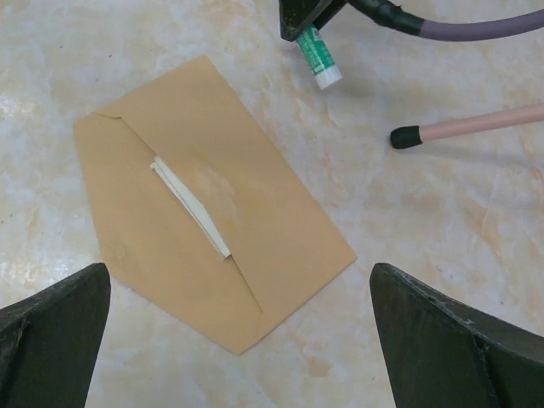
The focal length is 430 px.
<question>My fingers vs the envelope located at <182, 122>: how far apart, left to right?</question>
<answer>53 mm to the left.</answer>
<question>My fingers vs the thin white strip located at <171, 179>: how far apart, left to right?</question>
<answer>60 mm to the left.</answer>
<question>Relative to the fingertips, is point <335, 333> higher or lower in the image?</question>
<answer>Lower.</answer>
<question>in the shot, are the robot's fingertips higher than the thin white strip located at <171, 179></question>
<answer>No.</answer>
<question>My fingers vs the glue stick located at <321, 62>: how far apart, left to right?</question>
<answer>59 mm to the right.</answer>
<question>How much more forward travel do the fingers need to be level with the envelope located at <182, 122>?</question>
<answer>209 mm.</answer>
